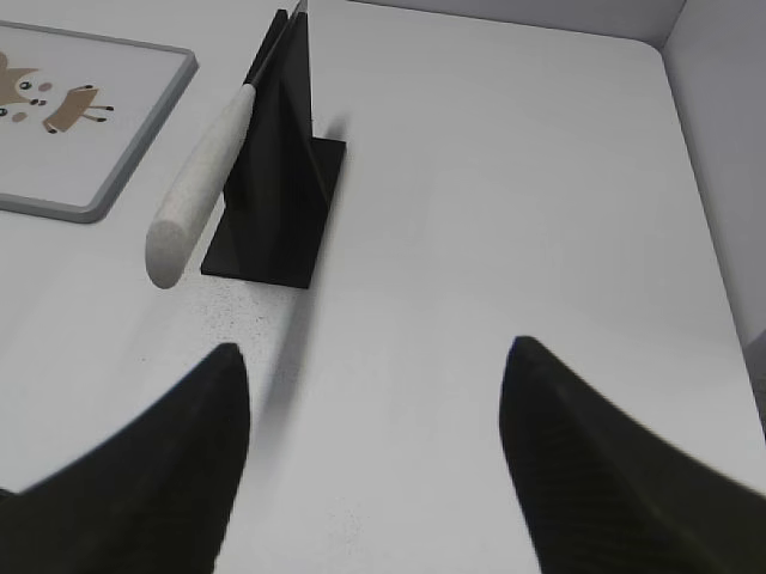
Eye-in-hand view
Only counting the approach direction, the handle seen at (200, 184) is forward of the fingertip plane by 16.6 centimeters.
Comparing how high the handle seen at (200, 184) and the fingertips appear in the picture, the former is higher.
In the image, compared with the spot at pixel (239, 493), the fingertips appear higher.
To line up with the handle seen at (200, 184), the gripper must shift left.
